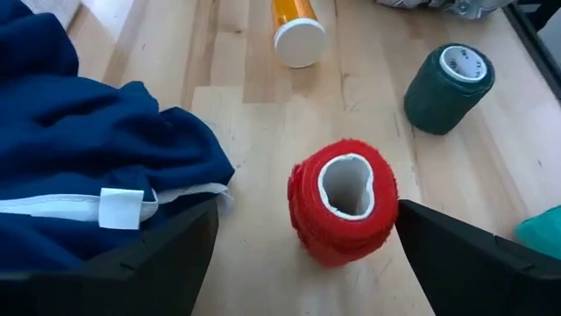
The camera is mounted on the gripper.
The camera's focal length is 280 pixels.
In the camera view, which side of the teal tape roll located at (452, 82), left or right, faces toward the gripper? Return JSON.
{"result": "left"}
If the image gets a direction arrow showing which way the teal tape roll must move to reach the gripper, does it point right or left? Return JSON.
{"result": "left"}
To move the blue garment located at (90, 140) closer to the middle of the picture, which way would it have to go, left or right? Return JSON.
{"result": "right"}
